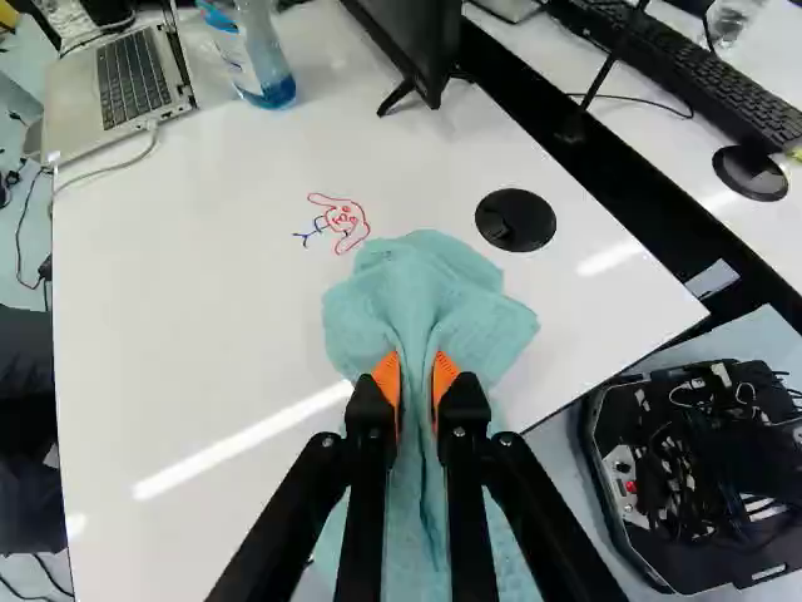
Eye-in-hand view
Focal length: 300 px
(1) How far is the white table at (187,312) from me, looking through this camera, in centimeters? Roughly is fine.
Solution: about 30 cm
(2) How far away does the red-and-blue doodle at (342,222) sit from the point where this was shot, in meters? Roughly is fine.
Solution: about 0.34 m
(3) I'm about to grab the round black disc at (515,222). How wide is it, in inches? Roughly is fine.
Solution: about 3 in
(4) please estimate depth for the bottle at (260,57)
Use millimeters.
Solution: about 369 mm
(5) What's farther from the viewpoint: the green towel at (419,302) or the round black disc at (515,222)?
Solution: the round black disc
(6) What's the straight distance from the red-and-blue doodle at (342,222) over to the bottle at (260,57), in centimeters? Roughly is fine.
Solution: about 25 cm
